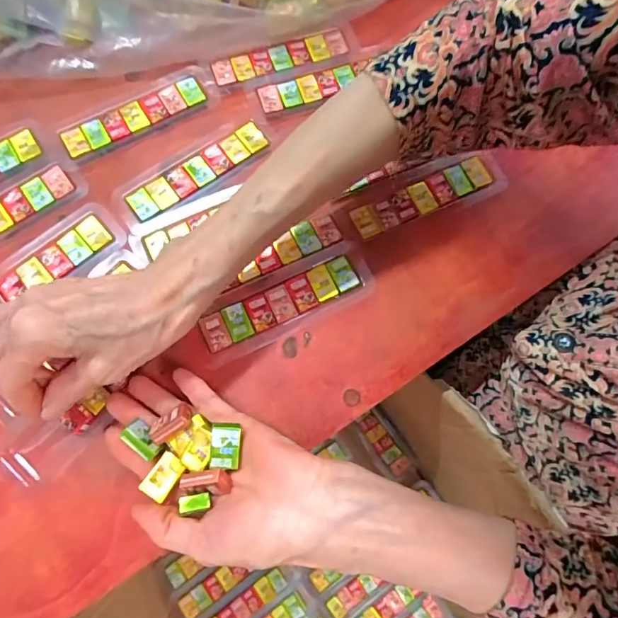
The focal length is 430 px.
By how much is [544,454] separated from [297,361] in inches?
9.14

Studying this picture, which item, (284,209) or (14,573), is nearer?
(284,209)

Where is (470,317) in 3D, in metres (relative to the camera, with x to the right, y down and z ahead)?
(0.121, 0.006, 0.319)

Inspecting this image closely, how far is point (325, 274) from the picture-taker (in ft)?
1.037

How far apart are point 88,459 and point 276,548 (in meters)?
0.149

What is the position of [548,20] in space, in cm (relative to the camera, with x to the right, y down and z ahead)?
(11.3, -13.6, 20.1)

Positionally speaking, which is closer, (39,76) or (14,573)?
(14,573)

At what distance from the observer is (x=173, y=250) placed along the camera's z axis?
242mm

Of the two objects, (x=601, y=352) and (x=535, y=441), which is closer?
(x=601, y=352)

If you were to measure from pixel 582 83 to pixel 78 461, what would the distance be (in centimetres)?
36.2

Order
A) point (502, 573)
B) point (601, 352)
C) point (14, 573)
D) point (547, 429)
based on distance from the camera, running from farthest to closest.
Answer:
point (547, 429) → point (601, 352) → point (14, 573) → point (502, 573)

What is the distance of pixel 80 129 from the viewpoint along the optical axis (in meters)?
0.339

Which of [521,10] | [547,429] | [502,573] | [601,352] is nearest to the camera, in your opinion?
[521,10]

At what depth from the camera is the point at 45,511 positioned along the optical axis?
0.272 meters

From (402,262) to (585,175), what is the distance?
0.176m

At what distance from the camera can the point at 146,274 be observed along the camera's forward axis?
23.7 centimetres

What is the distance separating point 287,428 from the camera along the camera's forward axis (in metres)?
0.293

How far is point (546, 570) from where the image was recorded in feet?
0.809

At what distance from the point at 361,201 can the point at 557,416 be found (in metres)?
0.235

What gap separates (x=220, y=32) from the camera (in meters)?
0.359

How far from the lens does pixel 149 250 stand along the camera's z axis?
315mm

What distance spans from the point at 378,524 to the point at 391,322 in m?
0.140

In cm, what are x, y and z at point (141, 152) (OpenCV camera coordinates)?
(-13.5, -12.6, 34.0)
